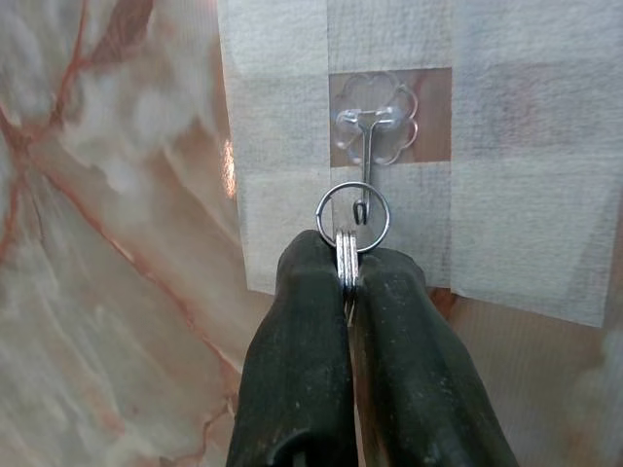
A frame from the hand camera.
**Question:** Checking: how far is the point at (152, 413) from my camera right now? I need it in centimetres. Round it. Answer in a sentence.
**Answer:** The point at (152, 413) sits 18 centimetres from the camera.

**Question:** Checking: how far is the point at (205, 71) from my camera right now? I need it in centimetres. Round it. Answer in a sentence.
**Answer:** The point at (205, 71) sits 11 centimetres from the camera.

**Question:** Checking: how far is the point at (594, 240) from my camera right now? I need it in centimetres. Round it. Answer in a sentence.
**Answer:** The point at (594, 240) sits 8 centimetres from the camera.

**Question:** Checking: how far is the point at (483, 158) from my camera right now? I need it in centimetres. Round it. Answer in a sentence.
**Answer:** The point at (483, 158) sits 9 centimetres from the camera.

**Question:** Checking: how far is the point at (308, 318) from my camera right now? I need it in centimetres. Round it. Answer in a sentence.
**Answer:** The point at (308, 318) sits 7 centimetres from the camera.

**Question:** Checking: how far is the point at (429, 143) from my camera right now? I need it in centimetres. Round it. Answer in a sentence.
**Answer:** The point at (429, 143) sits 9 centimetres from the camera.

